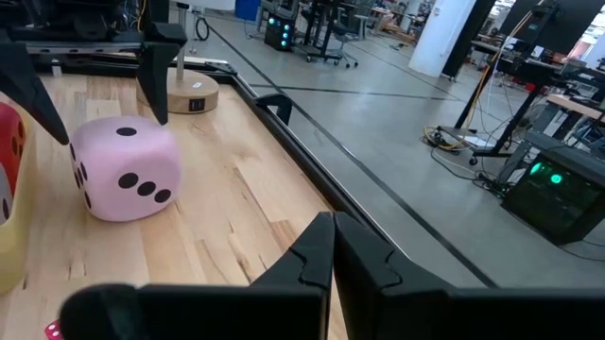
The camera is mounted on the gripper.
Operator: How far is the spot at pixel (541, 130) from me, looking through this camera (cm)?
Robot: 234cm
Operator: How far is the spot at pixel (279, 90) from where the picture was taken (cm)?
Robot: 338cm
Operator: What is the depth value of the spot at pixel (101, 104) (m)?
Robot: 0.48m
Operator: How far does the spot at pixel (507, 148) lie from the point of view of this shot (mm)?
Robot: 3209mm
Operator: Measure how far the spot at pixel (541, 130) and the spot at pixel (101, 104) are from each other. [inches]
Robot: 112in
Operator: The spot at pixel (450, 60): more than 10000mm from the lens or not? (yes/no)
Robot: No
